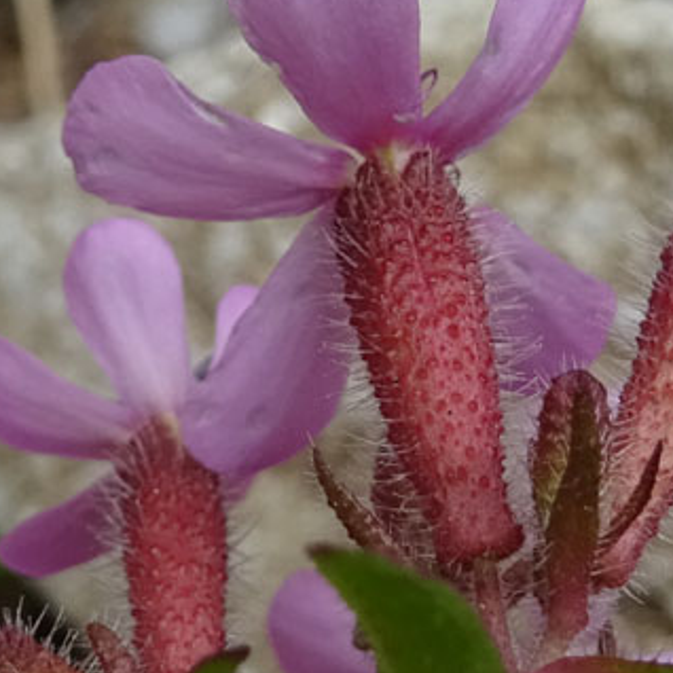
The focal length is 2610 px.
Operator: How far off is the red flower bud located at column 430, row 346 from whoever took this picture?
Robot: ~66 millimeters.
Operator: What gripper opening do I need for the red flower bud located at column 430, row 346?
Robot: ~3 millimeters.
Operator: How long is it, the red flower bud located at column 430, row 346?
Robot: ~10 millimeters.
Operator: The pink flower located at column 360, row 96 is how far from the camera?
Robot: ~64 millimeters.
